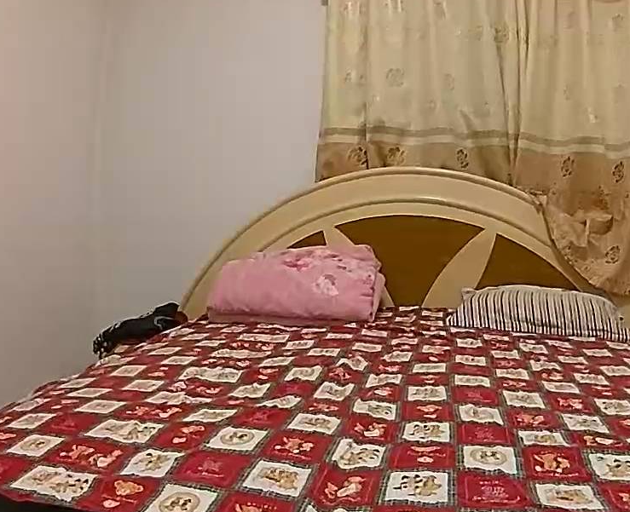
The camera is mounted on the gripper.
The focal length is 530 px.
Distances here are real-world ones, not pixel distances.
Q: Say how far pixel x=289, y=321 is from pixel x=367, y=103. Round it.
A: ~1.0 meters
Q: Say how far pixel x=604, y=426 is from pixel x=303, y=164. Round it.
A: ~1.7 meters
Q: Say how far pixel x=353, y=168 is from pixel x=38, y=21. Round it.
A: ~1.6 meters
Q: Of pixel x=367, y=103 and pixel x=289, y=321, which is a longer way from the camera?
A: Pixel x=367, y=103 is farther.
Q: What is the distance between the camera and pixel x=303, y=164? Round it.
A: 2.2 meters or so.
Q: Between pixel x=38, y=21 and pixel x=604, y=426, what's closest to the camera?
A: Pretty sure it's pixel x=604, y=426.
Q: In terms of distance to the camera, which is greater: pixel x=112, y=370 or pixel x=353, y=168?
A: I'd go with pixel x=353, y=168.
